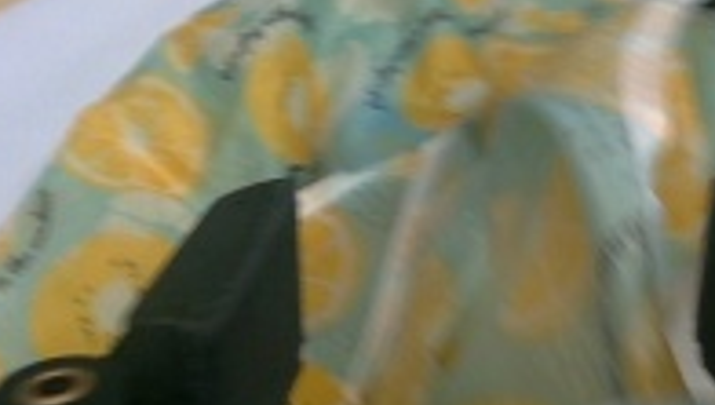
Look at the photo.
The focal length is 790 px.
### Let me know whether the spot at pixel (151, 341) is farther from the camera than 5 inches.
nope

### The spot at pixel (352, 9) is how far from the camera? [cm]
29.3 centimeters

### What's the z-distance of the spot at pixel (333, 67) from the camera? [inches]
11.3 inches

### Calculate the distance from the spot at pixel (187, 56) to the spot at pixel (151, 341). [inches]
9.1 inches

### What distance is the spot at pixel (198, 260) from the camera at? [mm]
81 millimeters

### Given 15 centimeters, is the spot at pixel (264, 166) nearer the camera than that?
nope

